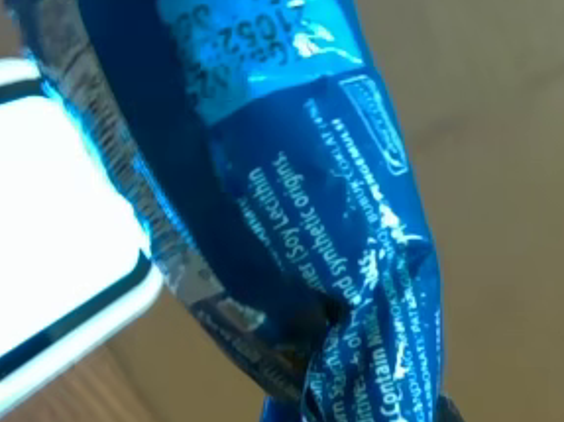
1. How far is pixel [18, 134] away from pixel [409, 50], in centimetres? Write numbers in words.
Fourteen centimetres.
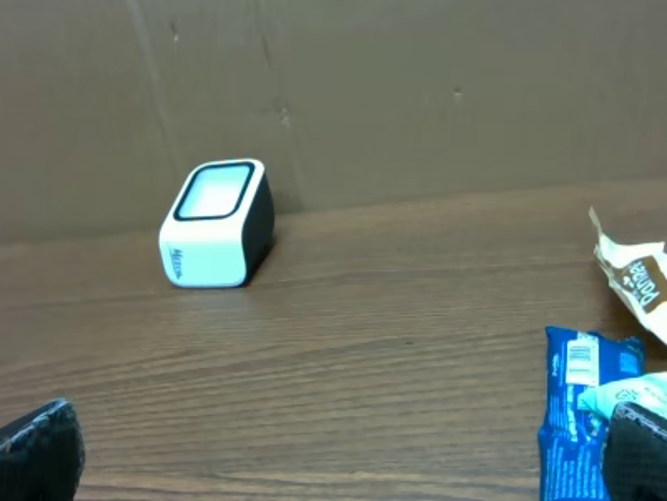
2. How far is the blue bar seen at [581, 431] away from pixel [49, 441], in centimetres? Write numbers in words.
Twenty-six centimetres.
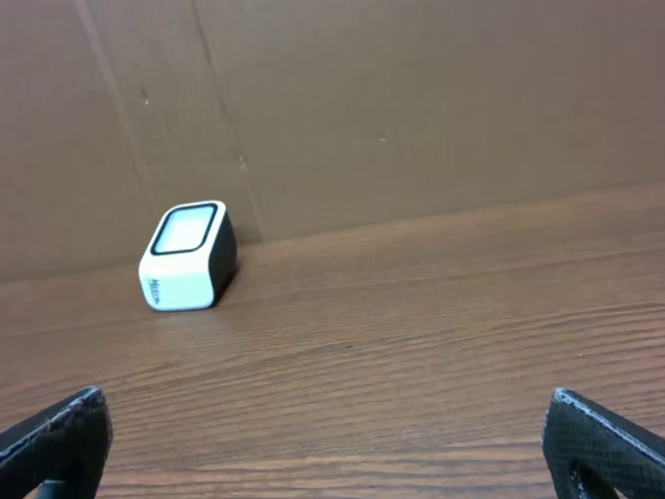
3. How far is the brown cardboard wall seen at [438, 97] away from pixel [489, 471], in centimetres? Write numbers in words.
Forty-three centimetres.
